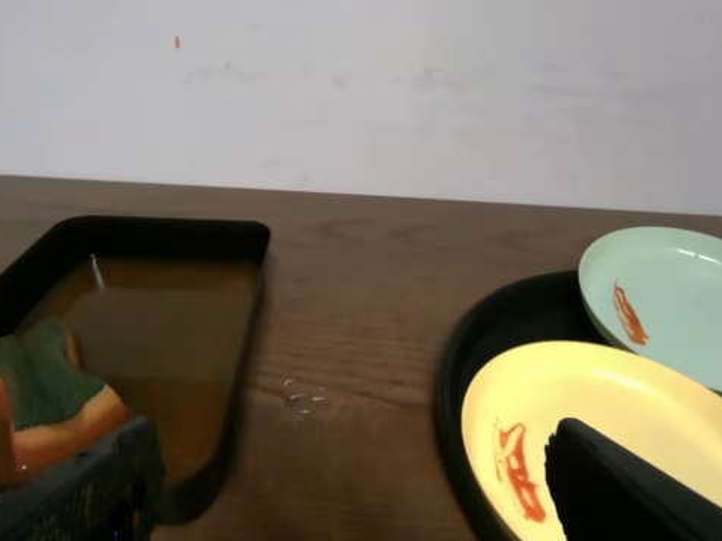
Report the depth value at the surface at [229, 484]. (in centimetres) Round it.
26 centimetres
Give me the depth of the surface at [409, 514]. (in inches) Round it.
10 inches
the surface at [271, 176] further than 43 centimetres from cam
Yes
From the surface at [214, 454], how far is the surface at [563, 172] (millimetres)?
520 millimetres
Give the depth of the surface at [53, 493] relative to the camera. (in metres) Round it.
0.06 metres
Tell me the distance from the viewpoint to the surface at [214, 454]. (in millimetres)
248 millimetres
